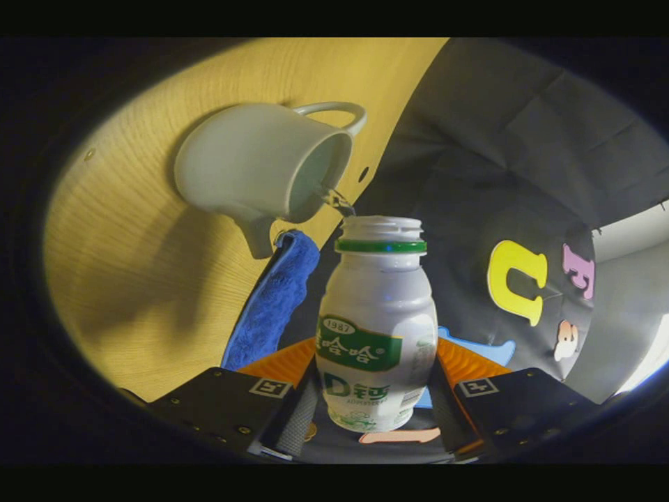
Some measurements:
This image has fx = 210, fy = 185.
<question>Looking at this photo, what's the depth of the spot at pixel x=375, y=259?</question>
<answer>roughly 3.3 in</answer>
<question>What's the depth to the spot at pixel x=345, y=401?</question>
<answer>roughly 3.3 in</answer>
<question>How far is the spot at pixel x=350, y=252 from me, looking through this camera?</question>
<answer>roughly 3.4 in</answer>
<question>Which is the more distant of the spot at pixel x=434, y=215 and the spot at pixel x=396, y=399?</question>
<answer>the spot at pixel x=434, y=215</answer>
